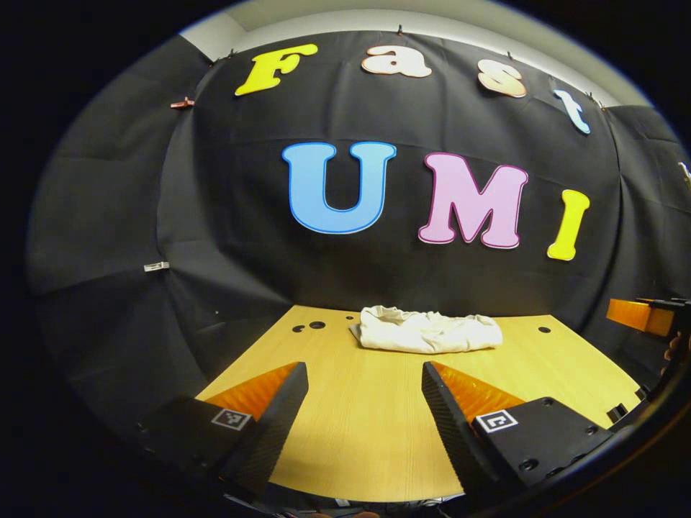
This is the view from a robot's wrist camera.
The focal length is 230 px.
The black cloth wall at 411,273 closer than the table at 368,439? nope
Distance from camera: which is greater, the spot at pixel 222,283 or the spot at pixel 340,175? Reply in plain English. The spot at pixel 222,283 sits farther back.
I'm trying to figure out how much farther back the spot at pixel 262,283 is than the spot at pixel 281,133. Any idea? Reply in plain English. Roughly 0.190 m.
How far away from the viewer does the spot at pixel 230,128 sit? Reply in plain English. It's roughly 0.645 m from the lens.
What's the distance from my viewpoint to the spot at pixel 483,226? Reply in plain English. About 0.594 m.
